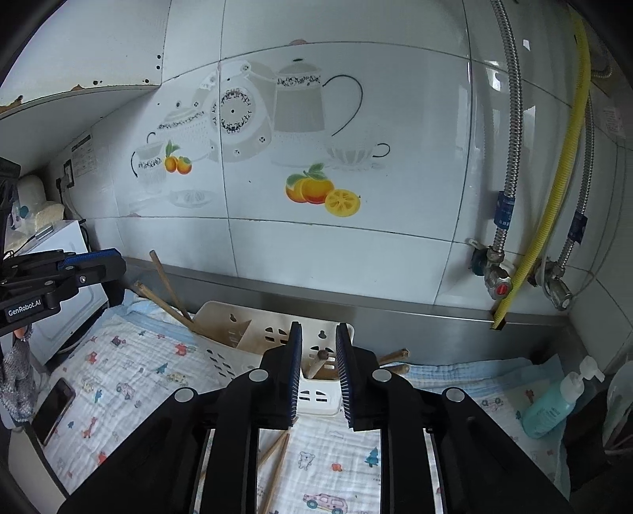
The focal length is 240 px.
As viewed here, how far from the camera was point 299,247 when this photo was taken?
1.161ft

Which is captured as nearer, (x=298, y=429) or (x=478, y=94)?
(x=478, y=94)

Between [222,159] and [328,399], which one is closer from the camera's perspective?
[328,399]

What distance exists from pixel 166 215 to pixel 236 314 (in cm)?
24.7

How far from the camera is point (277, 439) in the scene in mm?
268

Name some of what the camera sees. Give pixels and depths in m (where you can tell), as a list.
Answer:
- cream slotted utensil holder (253, 336): 0.298 m
- dark-tipped wooden handle (316, 362)
- phone (52, 411)
- teal soap bottle (550, 407)

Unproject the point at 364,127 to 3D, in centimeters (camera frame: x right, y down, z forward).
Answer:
(5.8, -16.6, 24.9)

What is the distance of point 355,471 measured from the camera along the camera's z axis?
229mm

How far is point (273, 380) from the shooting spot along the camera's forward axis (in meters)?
0.078

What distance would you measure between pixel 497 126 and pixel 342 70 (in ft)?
0.656

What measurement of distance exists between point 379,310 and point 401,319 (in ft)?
0.120

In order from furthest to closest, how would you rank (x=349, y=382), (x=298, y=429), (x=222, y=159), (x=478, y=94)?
(x=222, y=159) > (x=298, y=429) > (x=478, y=94) > (x=349, y=382)

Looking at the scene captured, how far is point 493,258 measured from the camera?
0.818 feet

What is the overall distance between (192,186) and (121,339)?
1.211 feet

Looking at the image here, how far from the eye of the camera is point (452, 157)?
0.238 m

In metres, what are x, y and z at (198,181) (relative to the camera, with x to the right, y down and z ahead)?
(-0.185, -0.138, 0.335)

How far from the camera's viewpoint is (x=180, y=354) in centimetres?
38.5

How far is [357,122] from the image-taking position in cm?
24.7
